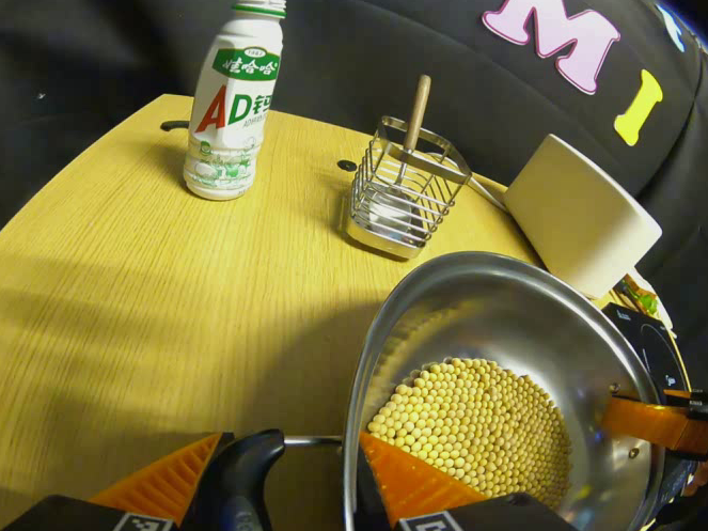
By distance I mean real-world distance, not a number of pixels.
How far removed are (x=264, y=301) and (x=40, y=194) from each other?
21.6 cm

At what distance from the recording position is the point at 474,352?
229 mm

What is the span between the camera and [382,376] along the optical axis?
7.12 inches

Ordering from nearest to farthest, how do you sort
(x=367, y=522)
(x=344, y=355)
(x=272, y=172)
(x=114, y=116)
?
(x=367, y=522), (x=344, y=355), (x=272, y=172), (x=114, y=116)

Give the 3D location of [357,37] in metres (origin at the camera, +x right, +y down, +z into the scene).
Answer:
(0.028, -0.442, 0.469)

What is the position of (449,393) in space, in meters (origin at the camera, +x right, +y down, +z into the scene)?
(0.062, 0.089, 0.197)

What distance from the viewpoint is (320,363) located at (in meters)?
0.191

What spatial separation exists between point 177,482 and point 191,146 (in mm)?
246

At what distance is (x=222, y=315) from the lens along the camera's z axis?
18.7 cm

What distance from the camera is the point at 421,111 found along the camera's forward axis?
0.295 m

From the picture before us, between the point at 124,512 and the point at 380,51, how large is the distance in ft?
2.232

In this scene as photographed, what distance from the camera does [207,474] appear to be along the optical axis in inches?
3.38

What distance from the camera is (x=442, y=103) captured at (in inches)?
23.43

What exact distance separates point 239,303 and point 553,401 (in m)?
0.256

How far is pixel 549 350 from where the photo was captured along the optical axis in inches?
9.30

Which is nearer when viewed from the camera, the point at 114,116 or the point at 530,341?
the point at 530,341

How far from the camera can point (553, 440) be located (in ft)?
0.628

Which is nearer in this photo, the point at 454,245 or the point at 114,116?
the point at 454,245

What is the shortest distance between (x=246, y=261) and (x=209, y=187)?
79 millimetres

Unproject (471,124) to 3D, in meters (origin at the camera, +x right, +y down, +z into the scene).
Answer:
(0.256, -0.331, 0.637)

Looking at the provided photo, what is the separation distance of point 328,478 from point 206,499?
0.261ft

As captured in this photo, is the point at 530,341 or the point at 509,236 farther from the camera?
the point at 509,236

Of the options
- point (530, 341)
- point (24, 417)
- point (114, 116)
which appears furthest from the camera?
point (114, 116)
